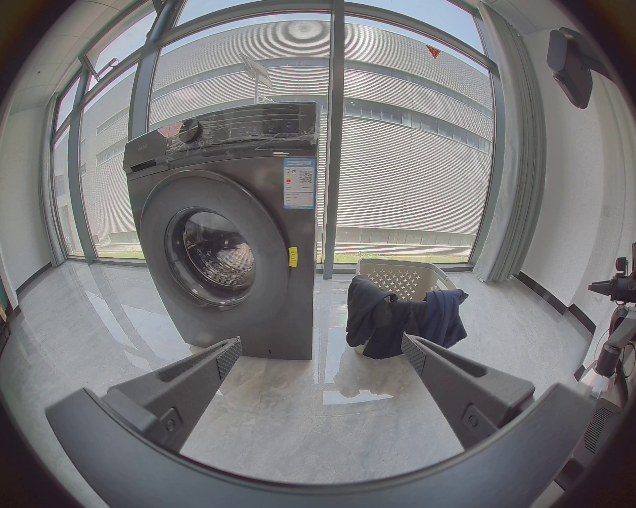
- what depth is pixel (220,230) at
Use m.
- 0.470 meters
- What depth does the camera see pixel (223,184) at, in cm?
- 32.1 centimeters
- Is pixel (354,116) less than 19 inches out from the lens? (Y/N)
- N
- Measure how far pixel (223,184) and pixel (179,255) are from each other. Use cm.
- 32.3 centimeters
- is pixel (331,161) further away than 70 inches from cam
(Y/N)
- N
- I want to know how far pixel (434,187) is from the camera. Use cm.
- 111.9 centimeters
